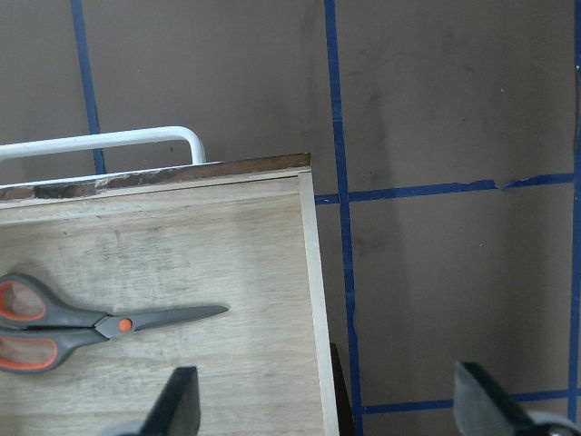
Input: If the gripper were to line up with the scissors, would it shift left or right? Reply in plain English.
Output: Left, judging by the image.
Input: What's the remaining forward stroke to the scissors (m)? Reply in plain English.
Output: The scissors are 0.171 m ahead.
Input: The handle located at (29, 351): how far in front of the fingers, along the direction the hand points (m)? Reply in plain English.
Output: 0.172 m or so.
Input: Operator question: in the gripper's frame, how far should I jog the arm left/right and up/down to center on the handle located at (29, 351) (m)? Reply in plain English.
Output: It's 0.225 m left and 0.065 m down.
